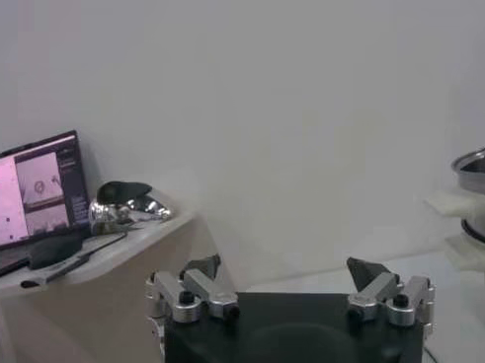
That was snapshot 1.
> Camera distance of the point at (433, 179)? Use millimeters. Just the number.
628
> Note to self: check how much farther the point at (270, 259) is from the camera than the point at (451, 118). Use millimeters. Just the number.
145
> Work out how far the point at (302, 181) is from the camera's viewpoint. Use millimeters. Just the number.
705
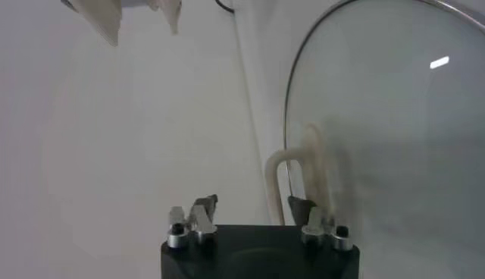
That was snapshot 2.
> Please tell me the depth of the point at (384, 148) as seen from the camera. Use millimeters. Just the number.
170
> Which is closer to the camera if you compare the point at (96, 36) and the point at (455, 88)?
point at (455, 88)
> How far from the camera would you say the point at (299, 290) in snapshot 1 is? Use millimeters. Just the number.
662
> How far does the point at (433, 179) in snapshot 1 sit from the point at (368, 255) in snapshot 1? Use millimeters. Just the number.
210
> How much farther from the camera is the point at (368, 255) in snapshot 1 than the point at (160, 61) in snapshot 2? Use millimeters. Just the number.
147
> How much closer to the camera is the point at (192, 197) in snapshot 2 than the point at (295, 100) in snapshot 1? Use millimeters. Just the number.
159
